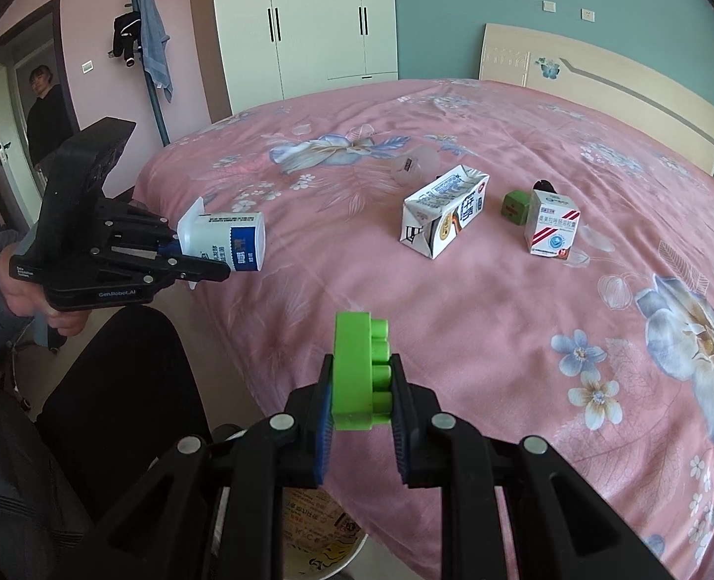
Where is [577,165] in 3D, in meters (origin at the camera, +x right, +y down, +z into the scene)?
(0.451, -0.257, 0.461)

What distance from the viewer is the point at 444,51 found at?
1.83m

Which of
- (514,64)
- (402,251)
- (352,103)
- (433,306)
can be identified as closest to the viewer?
(433,306)

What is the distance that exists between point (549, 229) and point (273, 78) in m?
2.15

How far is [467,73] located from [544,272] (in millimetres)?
2429

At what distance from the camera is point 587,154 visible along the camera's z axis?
525 millimetres

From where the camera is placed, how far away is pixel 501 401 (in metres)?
0.17

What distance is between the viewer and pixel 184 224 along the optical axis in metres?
0.20

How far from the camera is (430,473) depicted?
0.202ft

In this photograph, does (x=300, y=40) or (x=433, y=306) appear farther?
(x=300, y=40)

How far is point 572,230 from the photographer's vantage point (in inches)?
9.23

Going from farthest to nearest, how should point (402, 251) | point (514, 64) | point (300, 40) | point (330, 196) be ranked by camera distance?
1. point (300, 40)
2. point (514, 64)
3. point (330, 196)
4. point (402, 251)

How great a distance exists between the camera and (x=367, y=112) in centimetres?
70.4

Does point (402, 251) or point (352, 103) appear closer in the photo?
point (402, 251)

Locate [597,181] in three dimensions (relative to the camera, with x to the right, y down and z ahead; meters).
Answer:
(0.440, -0.201, 0.399)

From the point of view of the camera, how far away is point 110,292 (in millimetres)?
143

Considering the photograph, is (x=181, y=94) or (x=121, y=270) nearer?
(x=121, y=270)

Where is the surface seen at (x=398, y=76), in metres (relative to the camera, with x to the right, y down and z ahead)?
(0.382, -2.008, 2.313)

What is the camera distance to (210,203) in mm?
391

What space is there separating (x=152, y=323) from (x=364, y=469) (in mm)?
393

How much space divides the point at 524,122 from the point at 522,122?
2.1cm

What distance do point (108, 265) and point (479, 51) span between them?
2.56 metres

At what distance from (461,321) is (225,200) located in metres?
0.35
